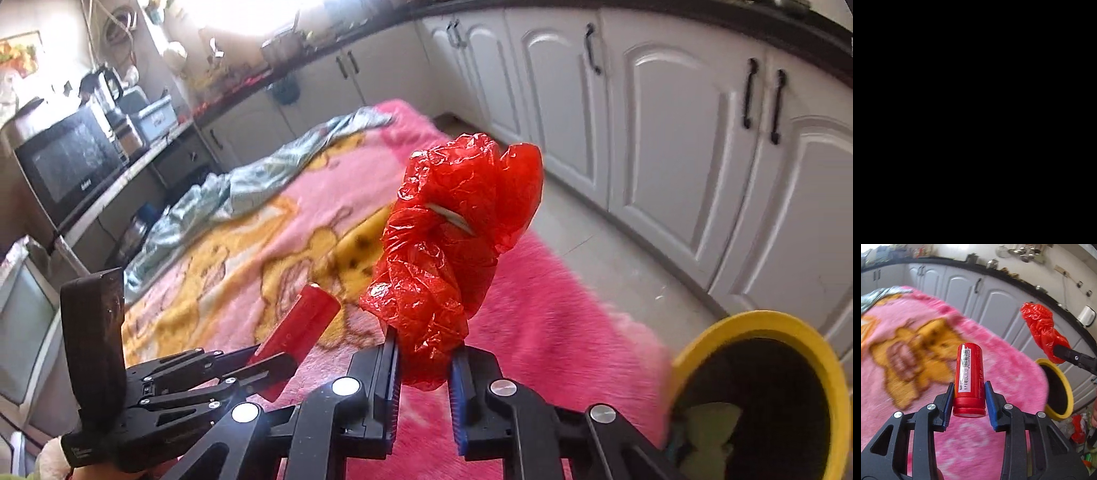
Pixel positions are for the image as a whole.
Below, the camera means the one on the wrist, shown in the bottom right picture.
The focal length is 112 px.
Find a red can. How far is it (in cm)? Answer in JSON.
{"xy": [970, 378], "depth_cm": 11.3}
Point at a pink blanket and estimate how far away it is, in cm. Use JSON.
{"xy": [914, 345], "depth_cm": 20.4}
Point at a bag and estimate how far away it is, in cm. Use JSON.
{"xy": [1043, 331], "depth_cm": 13.5}
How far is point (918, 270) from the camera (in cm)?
89.9
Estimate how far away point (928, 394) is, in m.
0.156
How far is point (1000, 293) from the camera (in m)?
0.656
